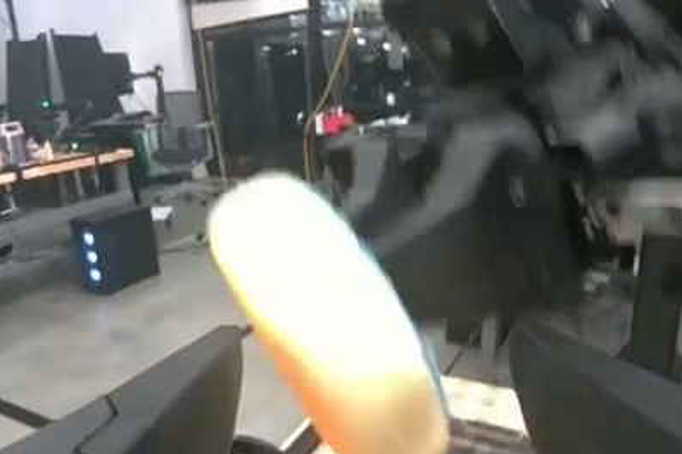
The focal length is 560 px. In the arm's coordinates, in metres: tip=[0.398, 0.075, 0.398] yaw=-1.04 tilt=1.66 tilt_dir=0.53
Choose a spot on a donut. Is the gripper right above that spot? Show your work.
Donut: pixel (328, 332)
Spot straight below the gripper: (385, 384)
Error right in the image ≈ -0.011 m
Error up in the image ≈ 0.005 m
Image right, in the arm's axes = (cos(yaw), sin(yaw)) = (cos(-1.04), sin(-1.04)) = (0.506, -0.862)
Image up, in the arm's axes = (-sin(yaw), cos(yaw)) = (0.862, 0.506)
Move = error right · image right + error up · image up = -0.011 · (0.506, -0.862) + 0.005 · (0.862, 0.506) = (-0.001, 0.012) m
Target = tip + move = (0.398, 0.075) + (-0.001, 0.012) = (0.397, 0.087) m
Length of the move = √((-0.001)² + 0.012²) = 0.012 m
Lined up (within 0.02 m)? 0.012 < 0.02, so yes
